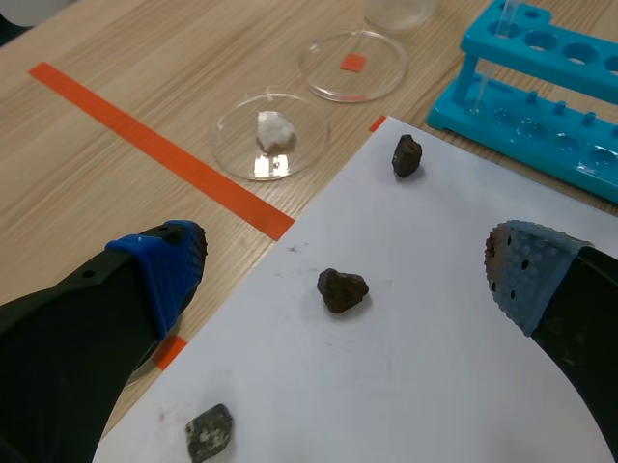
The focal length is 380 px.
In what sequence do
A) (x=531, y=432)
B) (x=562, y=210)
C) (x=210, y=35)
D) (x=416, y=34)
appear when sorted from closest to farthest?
(x=531, y=432) → (x=562, y=210) → (x=416, y=34) → (x=210, y=35)

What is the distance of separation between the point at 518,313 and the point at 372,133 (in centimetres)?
21.4

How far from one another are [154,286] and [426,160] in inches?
8.91

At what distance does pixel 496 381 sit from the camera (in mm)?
196

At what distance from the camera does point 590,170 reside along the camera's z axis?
240mm

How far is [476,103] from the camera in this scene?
26.8 cm

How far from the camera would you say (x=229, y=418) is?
190 mm

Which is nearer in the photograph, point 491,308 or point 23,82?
point 491,308

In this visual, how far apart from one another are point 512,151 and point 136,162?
27.5cm

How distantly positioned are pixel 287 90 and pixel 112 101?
0.508 feet

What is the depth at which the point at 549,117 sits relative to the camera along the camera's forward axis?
264mm

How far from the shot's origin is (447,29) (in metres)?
0.344

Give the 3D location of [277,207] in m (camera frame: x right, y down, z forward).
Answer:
(-0.024, -0.021, 0.261)

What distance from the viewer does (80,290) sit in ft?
0.228

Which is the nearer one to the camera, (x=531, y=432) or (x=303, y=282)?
(x=531, y=432)

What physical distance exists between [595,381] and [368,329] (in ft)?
0.457

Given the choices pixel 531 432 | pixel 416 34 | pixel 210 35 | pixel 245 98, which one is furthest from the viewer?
pixel 210 35

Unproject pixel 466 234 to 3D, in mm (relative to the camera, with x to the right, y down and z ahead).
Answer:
(97, -2, 239)

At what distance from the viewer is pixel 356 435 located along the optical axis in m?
0.188

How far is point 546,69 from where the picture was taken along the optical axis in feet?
0.681

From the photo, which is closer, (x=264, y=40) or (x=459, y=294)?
(x=459, y=294)

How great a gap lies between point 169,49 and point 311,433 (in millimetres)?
356

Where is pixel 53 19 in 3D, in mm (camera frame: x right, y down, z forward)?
(-279, -237, 406)
